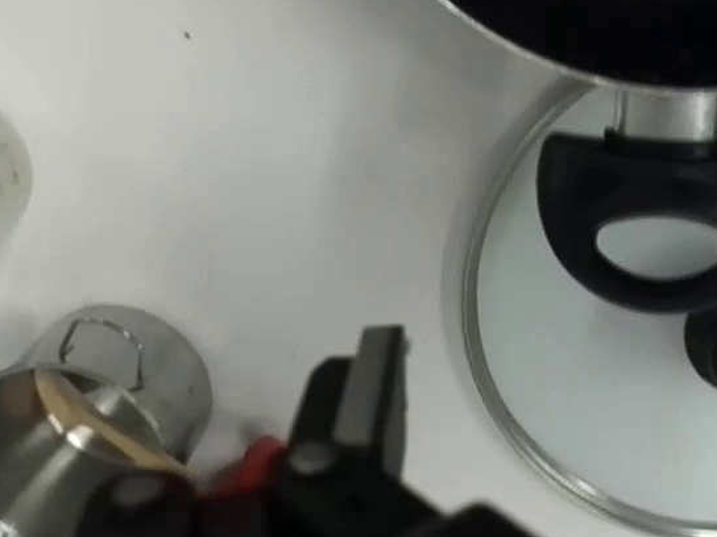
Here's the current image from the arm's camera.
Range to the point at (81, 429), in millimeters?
Depth: 407 mm.
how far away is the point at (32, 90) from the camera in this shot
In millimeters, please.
Maybe 444 mm.
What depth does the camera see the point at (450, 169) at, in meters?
It's about 0.418 m away.
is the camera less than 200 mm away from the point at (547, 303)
No
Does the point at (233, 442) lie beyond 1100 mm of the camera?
No
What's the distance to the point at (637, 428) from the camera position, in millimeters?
It's roughly 446 mm from the lens.
